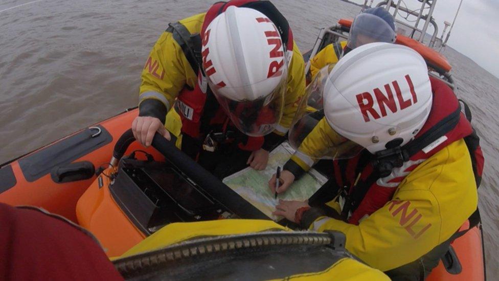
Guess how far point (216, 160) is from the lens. About 149.6 cm
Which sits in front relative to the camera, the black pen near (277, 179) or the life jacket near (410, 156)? The life jacket
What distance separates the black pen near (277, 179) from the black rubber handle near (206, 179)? About 44.4 cm
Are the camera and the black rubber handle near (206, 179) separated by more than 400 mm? Yes
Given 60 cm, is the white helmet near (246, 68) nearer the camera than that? No
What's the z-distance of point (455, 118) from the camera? About 101.4 cm
